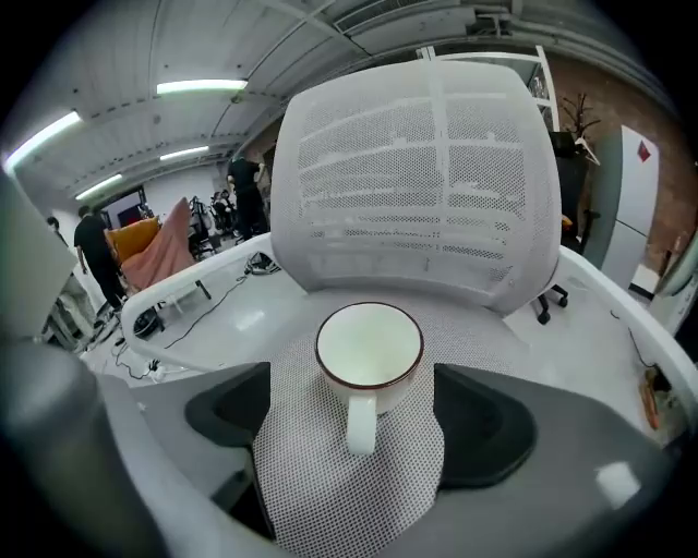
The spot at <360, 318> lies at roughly 12.6cm from the camera.
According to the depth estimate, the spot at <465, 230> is 20.1cm from the camera.
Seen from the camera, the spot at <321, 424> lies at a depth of 13.4cm.
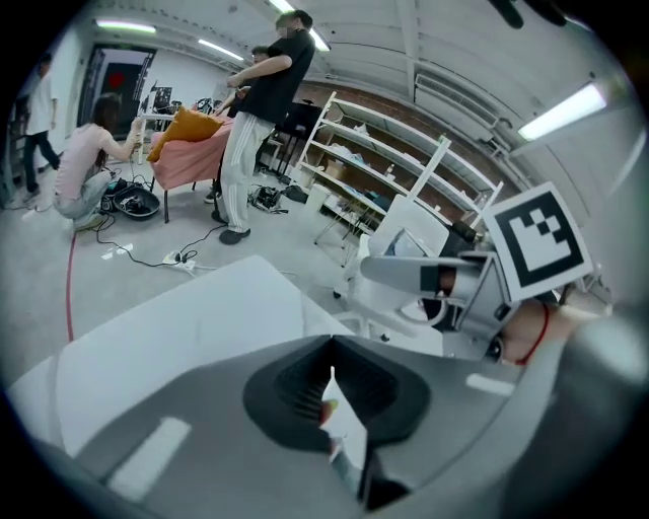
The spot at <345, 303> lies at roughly 110.3cm from the camera.
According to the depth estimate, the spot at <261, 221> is 147.3cm from the camera.
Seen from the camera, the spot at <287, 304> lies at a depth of 40.5cm.
